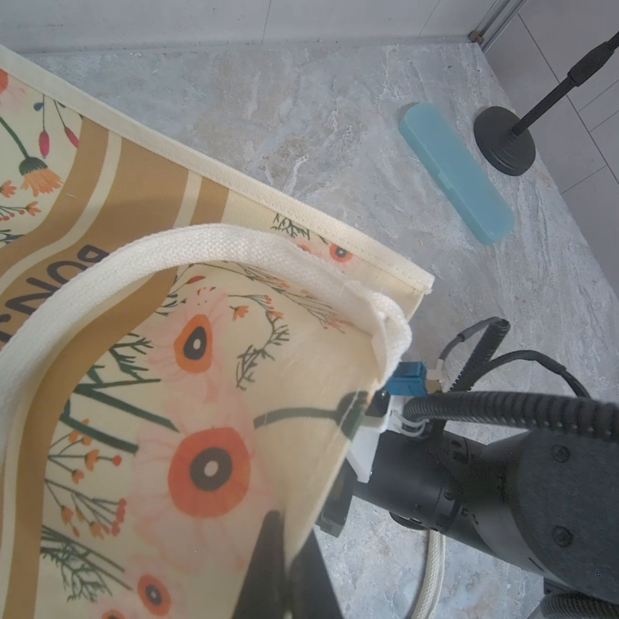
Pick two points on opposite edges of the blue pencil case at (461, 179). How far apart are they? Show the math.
Physical size ≈ 22.3 cm
Opposite edges: (409, 106), (503, 237)
Size in the image = √((503 - 409)² + (237 - 106)²) = 161 px
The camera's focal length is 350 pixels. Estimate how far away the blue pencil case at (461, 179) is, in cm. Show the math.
Depth = focal length · physical size / size in the image = 350 · 22.3 / 161 = 48.5 cm
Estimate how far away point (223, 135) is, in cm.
39.3
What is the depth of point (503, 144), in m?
0.553
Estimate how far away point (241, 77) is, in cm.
42.4
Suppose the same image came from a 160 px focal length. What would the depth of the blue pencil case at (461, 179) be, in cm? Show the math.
Depth = focal length · physical size / size in the image = 160 · 22.3 / 161 = 22.2 cm
